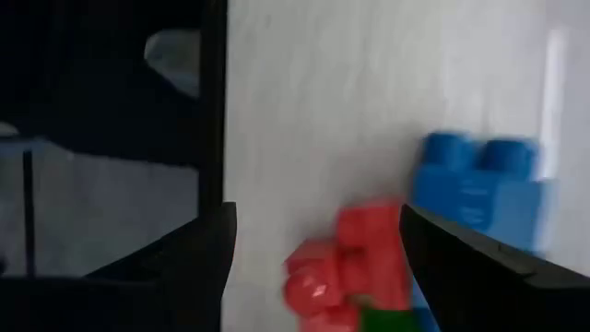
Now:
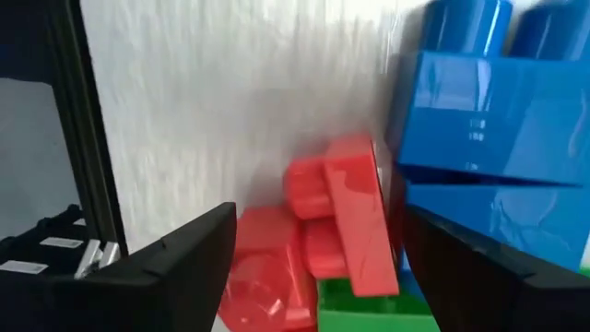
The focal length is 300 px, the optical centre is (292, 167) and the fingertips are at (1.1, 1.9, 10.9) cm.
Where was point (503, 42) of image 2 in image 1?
[473, 161]
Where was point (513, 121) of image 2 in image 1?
[488, 204]
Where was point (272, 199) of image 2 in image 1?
[325, 234]
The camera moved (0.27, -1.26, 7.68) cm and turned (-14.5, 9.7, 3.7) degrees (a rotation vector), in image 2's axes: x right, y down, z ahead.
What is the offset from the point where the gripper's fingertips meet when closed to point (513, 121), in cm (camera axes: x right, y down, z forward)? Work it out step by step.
Same point in image 1: (488, 204)
Lens distortion: small
Corrected for the turn = (488, 204) rotated by (14.5, -9.7, -3.7) degrees = (422, 117)
Disparity in x = 422 − 513 = -91 px
Pixels from centre = 422 − 292 = 130 px
Depth = (focal length × move right − pixels from centre × move ahead) / disparity = (300 × 0.27 − 130 × 7.68) / (-91) = (81 − 998.4) / (-91) = -917.4 / (-91) = 10.1 cm
Right of the camera ≈ 7.6 cm
Down from the camera ≈ -1.6 cm
From the fingertips = (right, down, depth) − fingertips = (7.6, -1.6, 10.1) − (1.1, 1.9, 10.9) = (6.5, -3.5, -0.8) cm
Would closing now pinch that exact spot? no
